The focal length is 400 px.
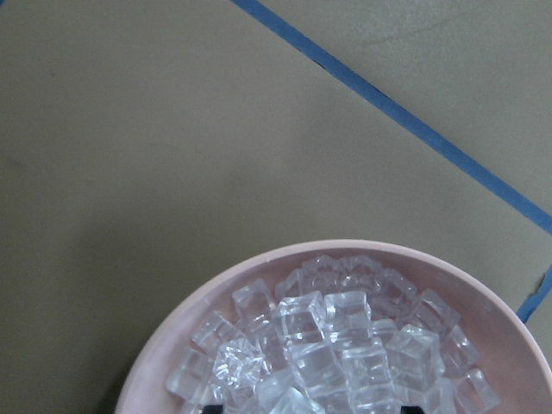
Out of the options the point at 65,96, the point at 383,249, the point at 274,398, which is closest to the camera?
the point at 383,249

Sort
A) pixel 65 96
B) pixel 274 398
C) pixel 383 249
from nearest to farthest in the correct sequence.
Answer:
pixel 383 249 → pixel 274 398 → pixel 65 96

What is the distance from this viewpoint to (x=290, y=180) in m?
0.265

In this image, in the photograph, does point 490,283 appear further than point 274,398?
Yes

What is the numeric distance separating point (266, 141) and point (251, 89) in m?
0.035

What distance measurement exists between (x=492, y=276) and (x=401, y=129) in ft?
0.387

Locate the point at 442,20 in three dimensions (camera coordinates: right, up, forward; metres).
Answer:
(0.109, 0.122, 0.262)

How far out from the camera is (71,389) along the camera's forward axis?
0.879 feet

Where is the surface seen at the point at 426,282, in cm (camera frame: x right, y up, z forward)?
(7.9, -4.0, 21.0)

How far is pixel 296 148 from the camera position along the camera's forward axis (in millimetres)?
264

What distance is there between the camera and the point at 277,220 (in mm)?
266

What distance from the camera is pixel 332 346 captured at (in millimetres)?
208

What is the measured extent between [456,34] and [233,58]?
0.486ft

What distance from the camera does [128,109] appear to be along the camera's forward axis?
0.260 m

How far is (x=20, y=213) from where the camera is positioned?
26.1 centimetres

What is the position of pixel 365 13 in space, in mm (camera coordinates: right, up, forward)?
(58, 126, 261)

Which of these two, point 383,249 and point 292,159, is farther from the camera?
point 292,159

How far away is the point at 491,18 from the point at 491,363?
0.709ft

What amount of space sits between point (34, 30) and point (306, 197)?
0.206 metres

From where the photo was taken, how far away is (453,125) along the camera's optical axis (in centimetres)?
26.6

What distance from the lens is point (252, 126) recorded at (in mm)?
263

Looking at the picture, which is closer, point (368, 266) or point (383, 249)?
point (383, 249)

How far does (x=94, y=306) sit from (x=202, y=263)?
0.254 ft
